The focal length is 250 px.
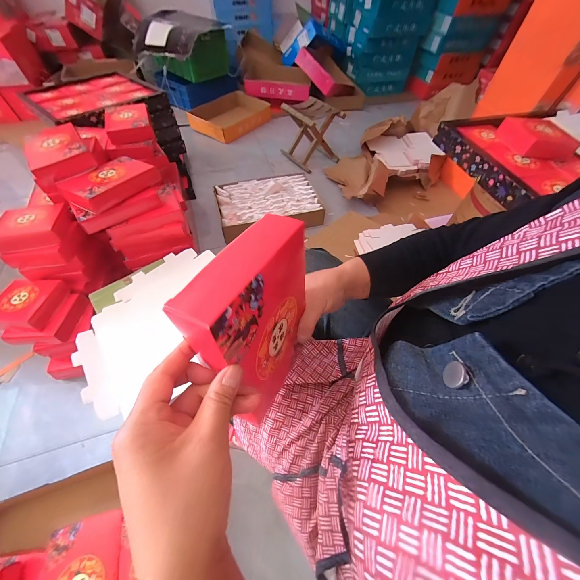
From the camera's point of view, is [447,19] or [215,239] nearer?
[215,239]

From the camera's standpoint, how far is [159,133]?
109.2cm

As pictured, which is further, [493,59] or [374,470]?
[493,59]

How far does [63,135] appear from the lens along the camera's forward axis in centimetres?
65.2

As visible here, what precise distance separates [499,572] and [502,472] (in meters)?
0.04

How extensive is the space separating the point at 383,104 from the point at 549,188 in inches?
81.96

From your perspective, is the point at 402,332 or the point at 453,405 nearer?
the point at 453,405

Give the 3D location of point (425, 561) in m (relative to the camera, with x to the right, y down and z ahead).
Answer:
(0.056, 0.113, 0.103)

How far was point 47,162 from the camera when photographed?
59.7 centimetres

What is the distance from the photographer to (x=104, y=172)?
0.64 metres

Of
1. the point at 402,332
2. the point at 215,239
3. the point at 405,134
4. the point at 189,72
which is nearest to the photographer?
the point at 402,332

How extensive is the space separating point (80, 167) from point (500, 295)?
870 millimetres

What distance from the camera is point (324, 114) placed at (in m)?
1.33

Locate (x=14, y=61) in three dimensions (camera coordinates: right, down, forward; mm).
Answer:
(-1622, -1346, 1463)

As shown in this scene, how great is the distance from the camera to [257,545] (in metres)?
0.54

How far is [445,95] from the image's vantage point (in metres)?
1.54

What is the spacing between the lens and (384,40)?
1881 millimetres

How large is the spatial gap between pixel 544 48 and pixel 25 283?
6.713 ft

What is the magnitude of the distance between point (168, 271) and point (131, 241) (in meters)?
0.14

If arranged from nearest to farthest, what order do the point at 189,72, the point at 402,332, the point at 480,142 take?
1. the point at 402,332
2. the point at 480,142
3. the point at 189,72

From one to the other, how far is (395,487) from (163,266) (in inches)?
29.58

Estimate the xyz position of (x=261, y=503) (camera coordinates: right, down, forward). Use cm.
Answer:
(-6.8, 51.1, 59.4)

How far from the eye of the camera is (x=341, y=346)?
40.1 centimetres
